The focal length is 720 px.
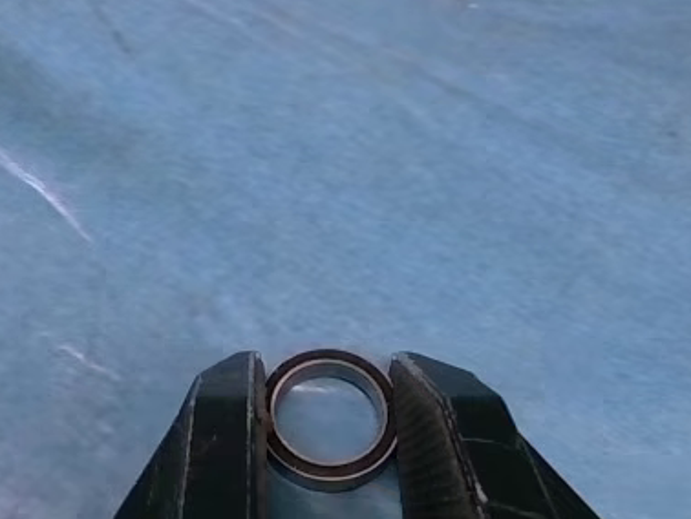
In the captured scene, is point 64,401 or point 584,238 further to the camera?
point 584,238

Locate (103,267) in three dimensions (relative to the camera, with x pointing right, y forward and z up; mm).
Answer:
(-39, 113, -1)

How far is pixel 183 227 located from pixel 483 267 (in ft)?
0.165

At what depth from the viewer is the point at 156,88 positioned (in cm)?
13.8

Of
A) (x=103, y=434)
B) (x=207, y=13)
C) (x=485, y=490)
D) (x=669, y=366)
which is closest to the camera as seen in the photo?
(x=485, y=490)

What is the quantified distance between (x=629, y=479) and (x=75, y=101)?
4.40 inches

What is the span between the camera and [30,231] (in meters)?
0.115

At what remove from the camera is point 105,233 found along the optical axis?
117 millimetres

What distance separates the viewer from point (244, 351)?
0.328 feet

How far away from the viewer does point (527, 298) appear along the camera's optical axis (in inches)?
4.81

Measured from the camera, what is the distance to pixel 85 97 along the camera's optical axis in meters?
0.134

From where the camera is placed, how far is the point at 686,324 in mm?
124

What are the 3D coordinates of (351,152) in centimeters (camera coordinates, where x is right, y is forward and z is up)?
(0.1, 13.5, 1.9)

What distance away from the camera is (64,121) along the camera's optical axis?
0.130m

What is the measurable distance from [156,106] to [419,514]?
0.294 ft

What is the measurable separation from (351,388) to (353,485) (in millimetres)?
15

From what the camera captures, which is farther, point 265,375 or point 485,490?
point 265,375

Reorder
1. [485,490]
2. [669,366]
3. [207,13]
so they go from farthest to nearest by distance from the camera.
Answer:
[207,13]
[669,366]
[485,490]

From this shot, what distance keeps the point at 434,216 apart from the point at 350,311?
0.084 ft

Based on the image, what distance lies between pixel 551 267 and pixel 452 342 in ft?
0.080

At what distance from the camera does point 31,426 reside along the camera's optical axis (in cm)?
9.5

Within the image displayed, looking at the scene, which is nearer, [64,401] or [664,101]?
[64,401]

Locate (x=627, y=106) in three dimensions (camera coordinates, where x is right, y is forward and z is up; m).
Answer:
(0.055, 0.154, 0.030)
